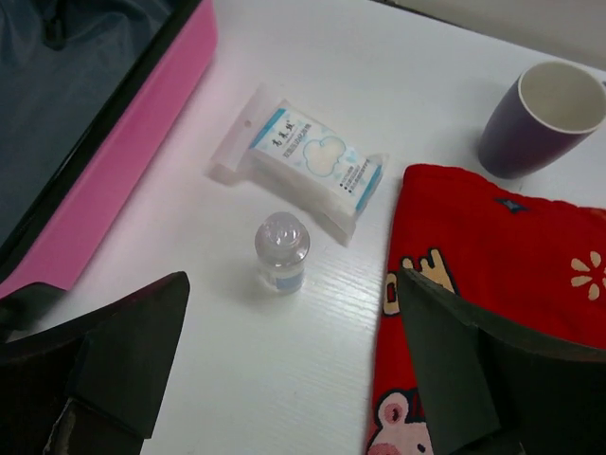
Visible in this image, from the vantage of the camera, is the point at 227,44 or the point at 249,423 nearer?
the point at 249,423

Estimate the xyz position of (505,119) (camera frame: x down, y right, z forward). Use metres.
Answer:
(-0.105, 0.192, 0.355)

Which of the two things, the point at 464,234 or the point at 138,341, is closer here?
the point at 138,341

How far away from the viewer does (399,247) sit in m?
0.360

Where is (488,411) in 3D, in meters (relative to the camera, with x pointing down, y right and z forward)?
(0.037, 0.038, 0.076)

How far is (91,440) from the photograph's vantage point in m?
0.082

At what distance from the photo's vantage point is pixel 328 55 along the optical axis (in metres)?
0.475

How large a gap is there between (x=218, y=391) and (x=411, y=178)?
0.272 m

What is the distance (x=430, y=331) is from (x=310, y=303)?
0.814ft

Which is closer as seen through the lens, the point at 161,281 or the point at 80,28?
the point at 161,281

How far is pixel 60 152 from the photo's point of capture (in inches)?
15.27

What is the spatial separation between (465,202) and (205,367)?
28.7cm

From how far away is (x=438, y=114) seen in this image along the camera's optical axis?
1.463 ft

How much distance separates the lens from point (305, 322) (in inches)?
13.66

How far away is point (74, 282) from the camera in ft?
1.150

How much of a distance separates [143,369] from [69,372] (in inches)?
1.38

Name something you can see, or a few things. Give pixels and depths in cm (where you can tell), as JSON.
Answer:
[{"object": "white tissue pack", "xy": [312, 166], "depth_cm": 36.9}, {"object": "red cartoon-print cloth", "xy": [492, 275], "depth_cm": 33.9}, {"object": "small clear bottle", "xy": [281, 251]}]

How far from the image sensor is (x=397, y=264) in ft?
1.158
